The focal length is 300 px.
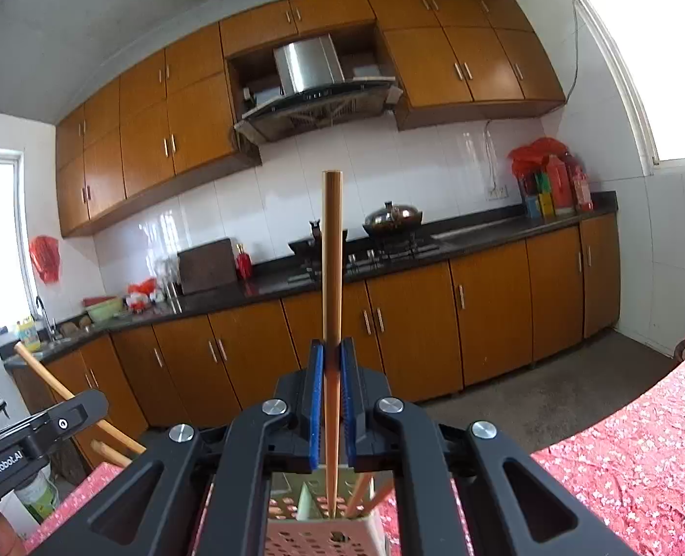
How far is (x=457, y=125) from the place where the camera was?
1.66 metres

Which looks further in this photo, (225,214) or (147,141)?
(225,214)

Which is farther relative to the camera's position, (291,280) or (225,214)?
(225,214)

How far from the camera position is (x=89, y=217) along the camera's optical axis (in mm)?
1467

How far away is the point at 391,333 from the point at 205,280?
1.22 metres

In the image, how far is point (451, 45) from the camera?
4.053 ft

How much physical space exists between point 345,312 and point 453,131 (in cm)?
133.7

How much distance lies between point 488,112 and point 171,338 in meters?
2.21

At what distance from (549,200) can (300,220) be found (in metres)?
1.54

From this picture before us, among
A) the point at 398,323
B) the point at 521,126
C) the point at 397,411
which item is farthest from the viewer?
the point at 521,126

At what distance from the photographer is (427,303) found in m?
1.28

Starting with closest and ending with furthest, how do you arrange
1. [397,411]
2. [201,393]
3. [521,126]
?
[397,411] < [201,393] < [521,126]

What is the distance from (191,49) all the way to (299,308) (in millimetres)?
1691

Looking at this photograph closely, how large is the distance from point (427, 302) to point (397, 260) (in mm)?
225

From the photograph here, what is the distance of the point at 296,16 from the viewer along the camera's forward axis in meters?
1.22

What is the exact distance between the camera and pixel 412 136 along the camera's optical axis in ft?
5.52

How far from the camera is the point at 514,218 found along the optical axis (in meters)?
1.65

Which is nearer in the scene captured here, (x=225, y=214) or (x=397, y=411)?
(x=397, y=411)

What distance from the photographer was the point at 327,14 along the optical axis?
1222 mm

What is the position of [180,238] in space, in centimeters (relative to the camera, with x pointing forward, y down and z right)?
(184.0, -26.6, -110.4)

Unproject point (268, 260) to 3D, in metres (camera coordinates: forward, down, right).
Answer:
(1.835, -0.107, -0.459)

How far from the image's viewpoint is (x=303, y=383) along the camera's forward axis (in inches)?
3.52

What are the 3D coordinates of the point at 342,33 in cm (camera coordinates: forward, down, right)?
(132.8, -141.8, 1.6)
